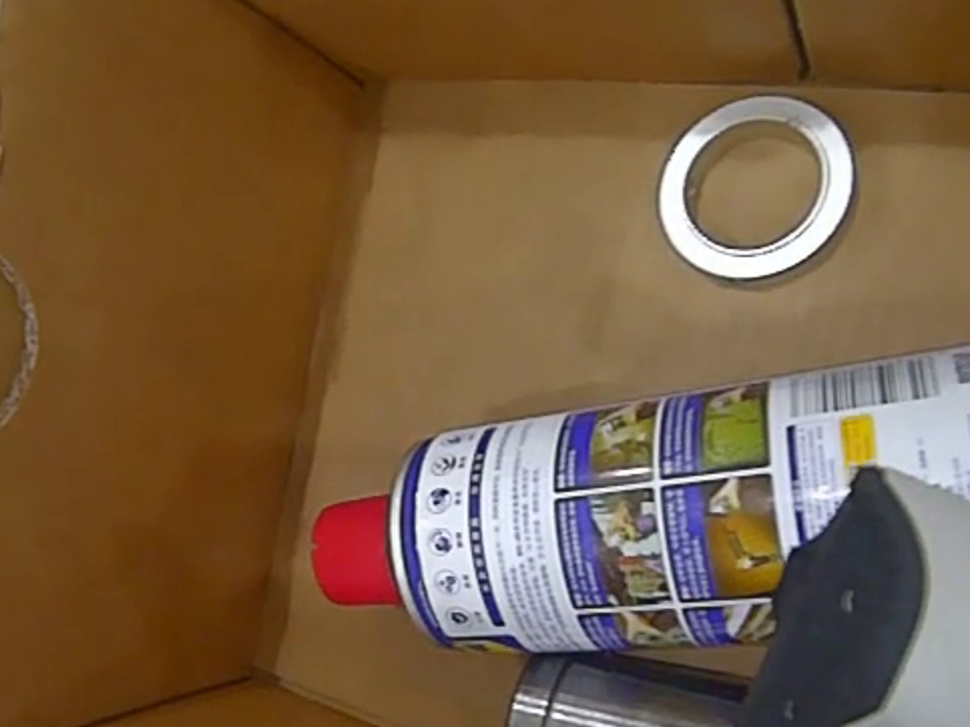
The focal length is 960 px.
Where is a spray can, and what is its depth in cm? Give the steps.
Location: (649, 521)
Edges: (709, 389), (723, 644)
Span in pixels = sqrt((723 - 709)^2 + (644 - 389)^2) = 255 px
Physical span ≈ 6.1 cm
Depth = focal length * physical span / span in pixels = 960 * 6.1 / 255 = 23.0 cm
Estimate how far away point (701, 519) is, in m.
0.218
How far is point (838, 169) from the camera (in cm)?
25.2
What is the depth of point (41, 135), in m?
0.223
